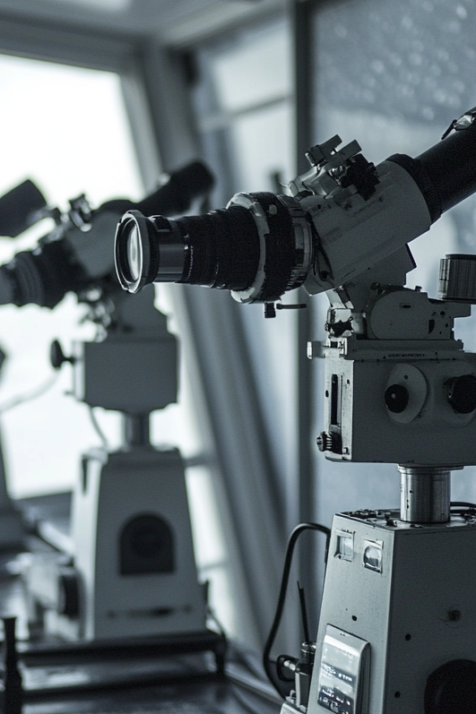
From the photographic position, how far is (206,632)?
221cm

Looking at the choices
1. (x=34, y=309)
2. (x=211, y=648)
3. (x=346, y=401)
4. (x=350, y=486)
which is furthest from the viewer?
(x=34, y=309)

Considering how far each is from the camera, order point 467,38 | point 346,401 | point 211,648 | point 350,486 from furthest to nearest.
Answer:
point 350,486 > point 467,38 > point 211,648 > point 346,401

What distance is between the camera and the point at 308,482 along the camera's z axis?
3441mm

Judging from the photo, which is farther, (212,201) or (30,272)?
(212,201)

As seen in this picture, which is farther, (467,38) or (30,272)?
(467,38)

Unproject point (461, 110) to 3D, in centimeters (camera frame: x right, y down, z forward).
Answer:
(56, -62, 280)

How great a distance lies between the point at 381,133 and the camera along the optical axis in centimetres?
310

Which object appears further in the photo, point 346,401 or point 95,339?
point 95,339

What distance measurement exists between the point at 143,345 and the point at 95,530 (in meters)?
0.40

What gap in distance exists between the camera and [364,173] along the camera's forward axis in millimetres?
1358

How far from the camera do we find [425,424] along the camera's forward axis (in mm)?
1348

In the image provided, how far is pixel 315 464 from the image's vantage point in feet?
11.3

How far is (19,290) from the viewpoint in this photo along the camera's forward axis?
7.58 feet

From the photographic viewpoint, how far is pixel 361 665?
1290 millimetres

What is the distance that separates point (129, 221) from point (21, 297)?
994mm

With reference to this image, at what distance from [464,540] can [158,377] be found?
43.3 inches

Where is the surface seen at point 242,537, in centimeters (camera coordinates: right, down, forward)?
(2, 70, 428)

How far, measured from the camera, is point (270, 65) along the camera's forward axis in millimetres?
3769

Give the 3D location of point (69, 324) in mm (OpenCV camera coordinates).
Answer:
(-622, -119, 4042)

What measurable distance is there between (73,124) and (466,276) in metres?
2.93

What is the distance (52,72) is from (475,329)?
201 centimetres

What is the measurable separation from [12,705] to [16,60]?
2.64 metres
